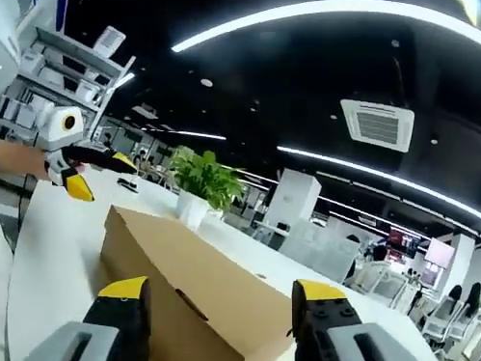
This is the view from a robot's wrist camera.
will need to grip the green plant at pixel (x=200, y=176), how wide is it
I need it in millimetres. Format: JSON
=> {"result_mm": 172}
